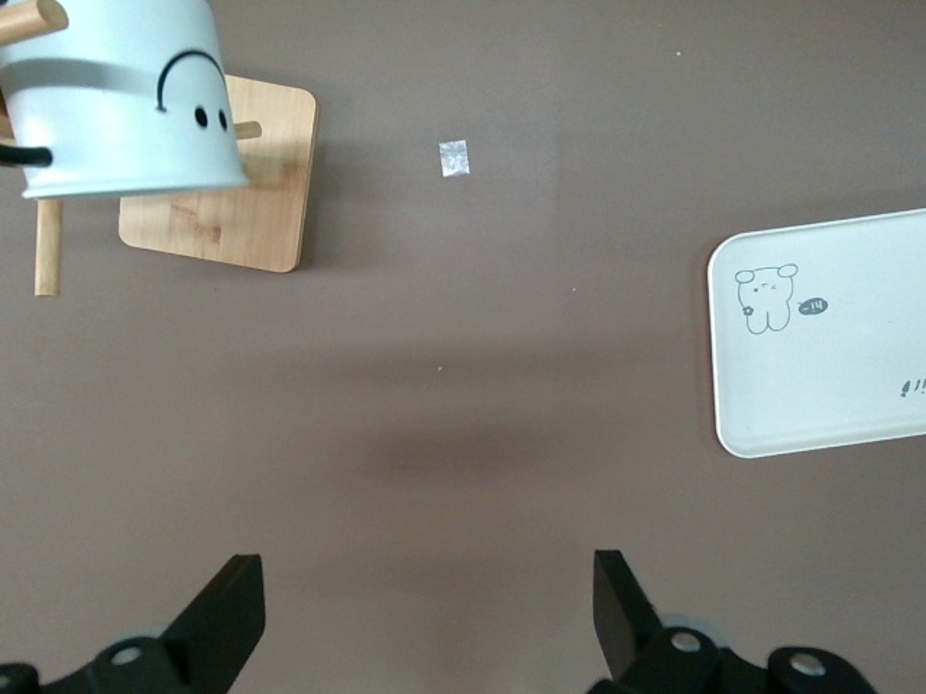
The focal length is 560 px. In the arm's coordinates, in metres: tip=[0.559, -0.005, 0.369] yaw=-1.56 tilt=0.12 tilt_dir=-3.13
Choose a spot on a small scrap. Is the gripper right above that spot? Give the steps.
Small scrap: pixel (455, 159)
Going straight down, the gripper lands at: (456, 339)
Gap right in the image ≈ 0.003 m
Gap up in the image ≈ 0.162 m
Image right, in the arm's axes = (cos(yaw), sin(yaw)) = (cos(-1.56), sin(-1.56)) = (0.011, -1.000)
Image up, in the arm's axes = (-sin(yaw), cos(yaw)) = (1.000, 0.011)
Move = gap right × image right + gap up × image up = 0.003 × (0.011, -1.000) + 0.162 × (1.000, 0.011) = (0.162, -0.001) m
New position = tip + move = (0.559, -0.005) + (0.162, -0.001) = (0.721, -0.006) m
Length of the move = √(0.162² + (-0.001)²) = 0.162 m
Lined up (within 0.02 m)? 0.162 ≥ 0.02, so no
